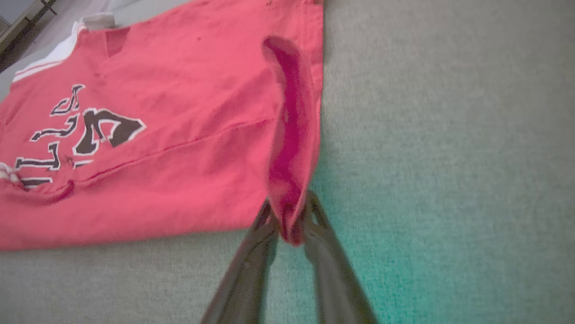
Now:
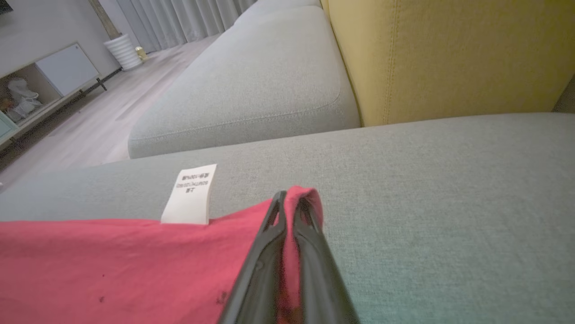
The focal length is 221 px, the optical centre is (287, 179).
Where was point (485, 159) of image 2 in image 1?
out of view
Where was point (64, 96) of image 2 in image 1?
[11, 24]
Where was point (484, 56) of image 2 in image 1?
out of view
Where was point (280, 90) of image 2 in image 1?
out of view
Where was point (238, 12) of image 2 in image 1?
out of view
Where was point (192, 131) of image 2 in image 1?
out of view
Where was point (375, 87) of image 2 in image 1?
out of view
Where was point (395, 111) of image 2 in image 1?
out of view
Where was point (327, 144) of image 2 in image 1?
out of view
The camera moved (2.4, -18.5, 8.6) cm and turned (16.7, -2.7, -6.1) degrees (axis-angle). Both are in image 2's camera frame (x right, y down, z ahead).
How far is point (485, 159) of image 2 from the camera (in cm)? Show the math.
In image 1: out of view, so can't triangulate
Estimated depth ≈ 20.9 cm
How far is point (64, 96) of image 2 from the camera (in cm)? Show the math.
In image 1: (11, 24)
Lens distortion: too large to triangulate
Estimated depth ≈ 189.6 cm
